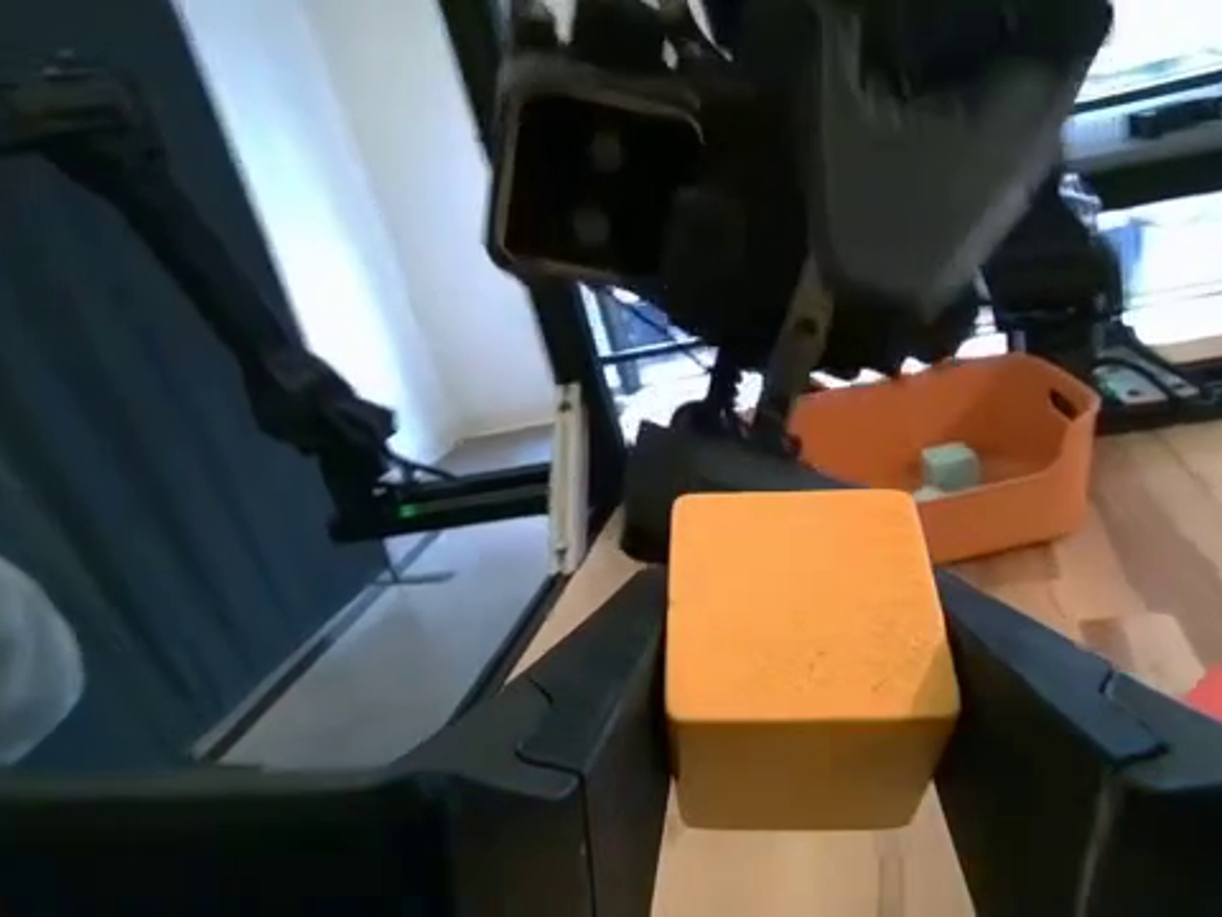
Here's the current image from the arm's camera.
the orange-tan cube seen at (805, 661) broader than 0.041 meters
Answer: nope
